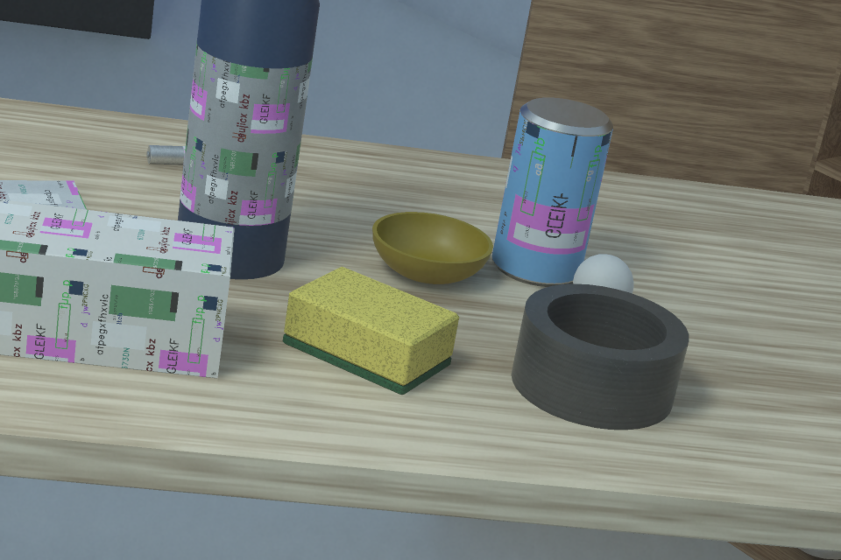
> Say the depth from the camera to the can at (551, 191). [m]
1.18 metres
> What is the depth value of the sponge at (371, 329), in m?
1.03 metres
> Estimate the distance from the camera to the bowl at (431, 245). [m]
1.23 metres
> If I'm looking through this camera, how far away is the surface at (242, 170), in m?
1.11 metres
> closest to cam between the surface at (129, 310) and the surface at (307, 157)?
The surface at (129, 310)
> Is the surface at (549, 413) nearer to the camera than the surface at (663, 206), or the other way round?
The surface at (549, 413)
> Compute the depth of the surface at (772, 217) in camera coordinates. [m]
1.42 metres
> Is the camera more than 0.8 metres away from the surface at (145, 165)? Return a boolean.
True
